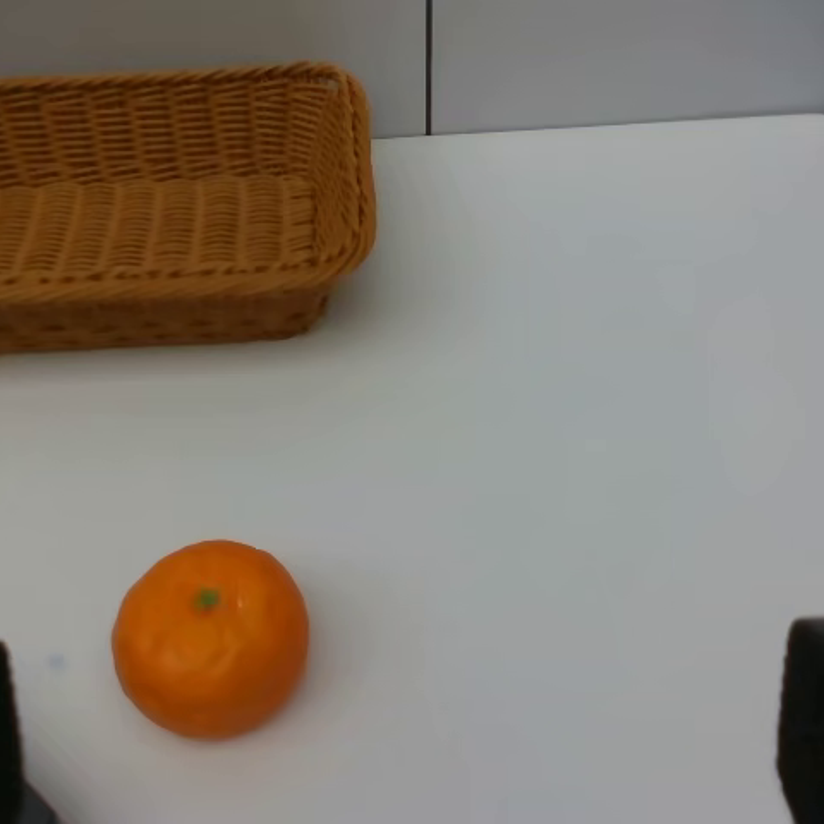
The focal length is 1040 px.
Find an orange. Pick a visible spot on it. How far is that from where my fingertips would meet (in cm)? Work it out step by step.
Where the fingertips would meet: pixel (391, 674), depth ≈ 12.0 cm
Orange: pixel (212, 630), depth ≈ 37.3 cm
Ahead = object depth − fingertip depth = 37.3 − 12.0 = 25.3 cm
Right of the fingertips ≈ -5.9 cm
Down from the fingertips ≈ 4.7 cm
Straight-line distance = √(ahead² + right² + down²) = √(25.3² + (-5.9)² + 4.7²) = 26.4 cm
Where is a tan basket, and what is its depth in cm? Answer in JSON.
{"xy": [191, 206], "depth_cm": 63.0}
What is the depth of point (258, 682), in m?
0.373
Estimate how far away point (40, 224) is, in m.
0.622
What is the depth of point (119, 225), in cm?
62.0
